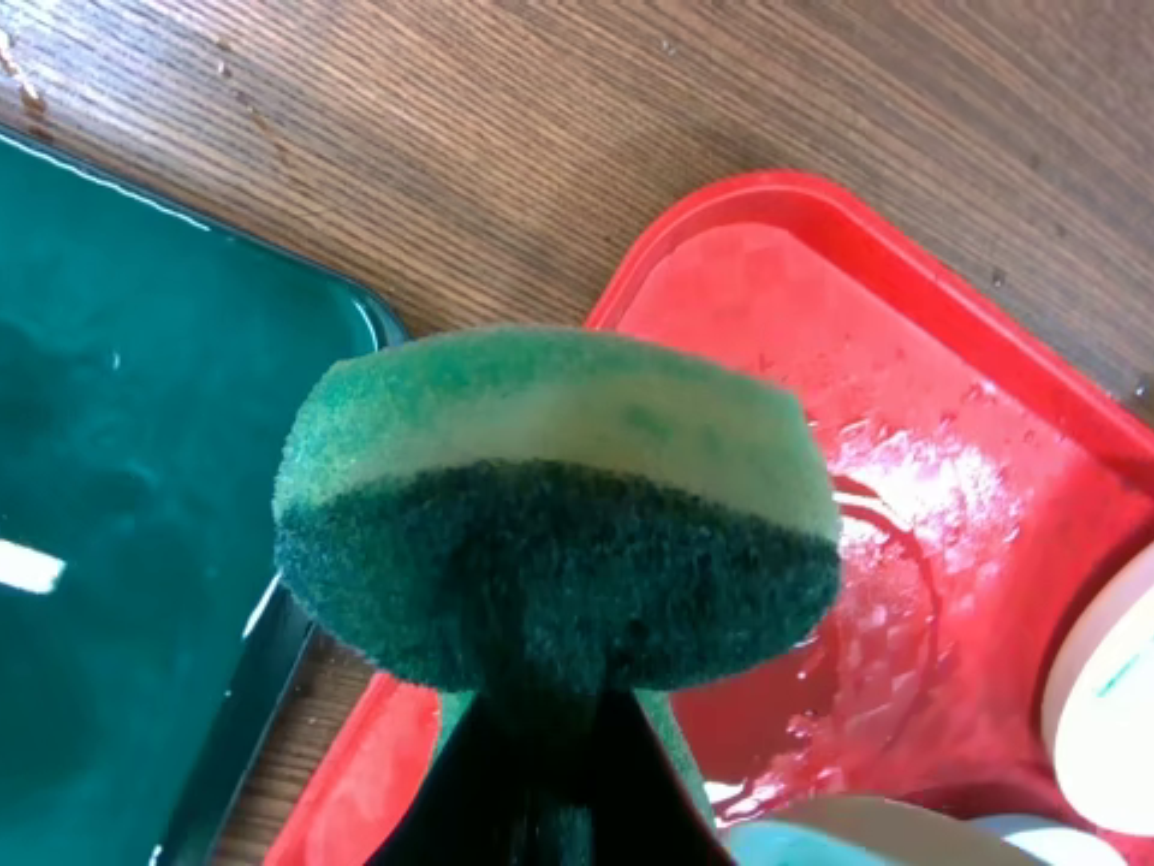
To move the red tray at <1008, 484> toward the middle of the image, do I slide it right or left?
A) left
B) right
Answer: A) left
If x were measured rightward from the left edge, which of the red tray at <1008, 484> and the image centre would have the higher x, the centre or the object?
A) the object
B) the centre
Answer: A) the object
